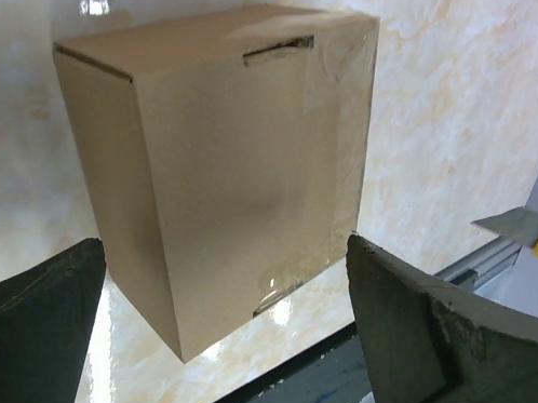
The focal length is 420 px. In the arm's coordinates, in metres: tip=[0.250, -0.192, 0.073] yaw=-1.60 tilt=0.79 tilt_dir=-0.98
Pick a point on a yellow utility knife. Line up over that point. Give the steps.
Yellow utility knife: pixel (523, 226)
Where the gripper would land: (223, 248)
Gap right in the picture ≈ 0.082 m
Gap up in the picture ≈ 0.007 m
Picture right, in the arm's axes = (cos(yaw), sin(yaw)) = (cos(-1.60), sin(-1.60)) = (-0.029, -1.000)
Picture up, in the arm's axes = (-sin(yaw), cos(yaw)) = (1.000, -0.029)
Move = gap right × picture right + gap up × picture up = 0.082 × (-0.029, -1.000) + 0.007 × (1.000, -0.029) = (0.005, -0.082) m
Goal = tip + move = (0.250, -0.192) + (0.005, -0.082) = (0.255, -0.274) m
Distance to move = √(0.005² + (-0.082)²) = 0.082 m
Lined up before the move (within 0.02 m)? 0.082 ≥ 0.02, so no
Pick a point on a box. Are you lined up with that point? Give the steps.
Box: pixel (220, 123)
Where the gripper would land: (223, 248)
Gap right in the picture ≈ -0.002 m
Gap up in the picture ≈ 0.047 m
Picture right, in the arm's axes = (cos(yaw), sin(yaw)) = (cos(-1.60), sin(-1.60)) = (-0.029, -1.000)
Picture up, in the arm's axes = (-sin(yaw), cos(yaw)) = (1.000, -0.029)
Move = gap right × picture right + gap up × picture up = -0.002 × (-0.029, -1.000) + 0.047 × (1.000, -0.029) = (0.047, 0.001) m
Goal = tip + move = (0.250, -0.192) + (0.047, 0.001) = (0.297, -0.191) m
Distance to move = √(0.047² + 0.001²) = 0.047 m
Lined up (within 0.02 m)? 0.047 ≥ 0.02, so no
